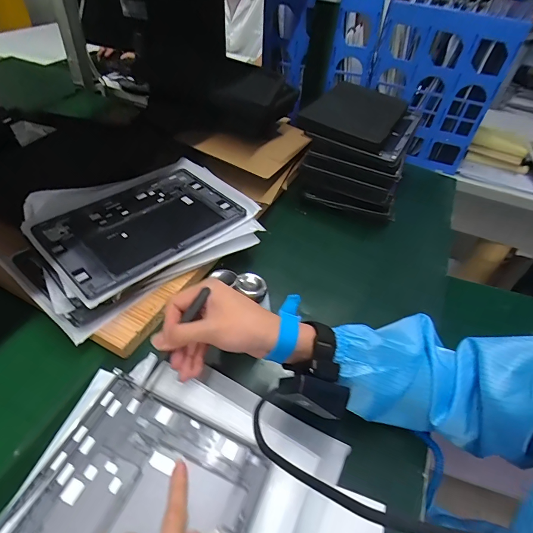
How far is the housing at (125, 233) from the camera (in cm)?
51.6
